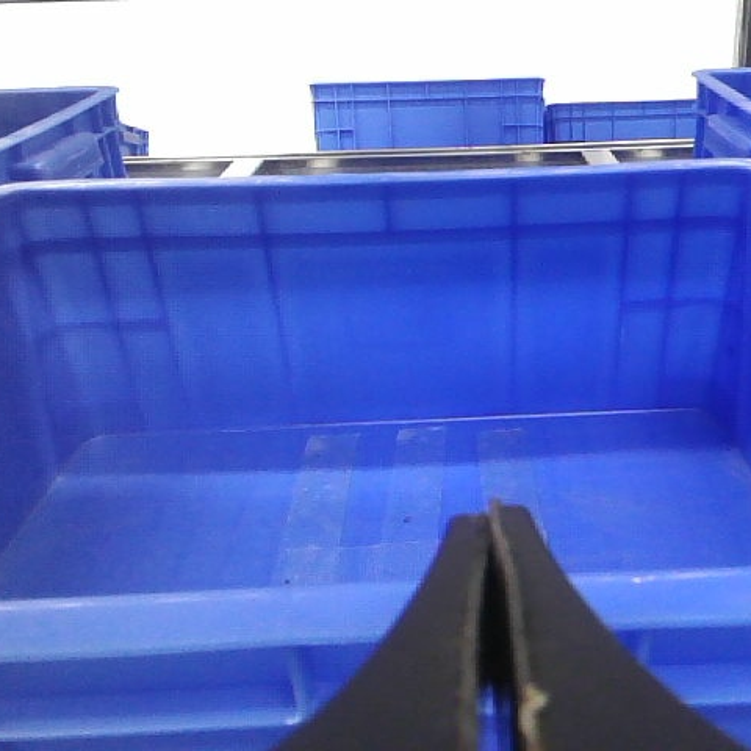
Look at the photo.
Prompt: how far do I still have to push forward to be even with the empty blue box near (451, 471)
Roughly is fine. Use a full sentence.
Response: Depth-wise, along the approach, the empty blue box near (451, 471) lies in front of the fingers by 28 cm.

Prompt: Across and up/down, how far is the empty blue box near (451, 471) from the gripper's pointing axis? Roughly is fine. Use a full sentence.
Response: The in-plane displacement from the gripper axis to the empty blue box near (451, 471) amounts to 2 cm to the left and 14 cm down.

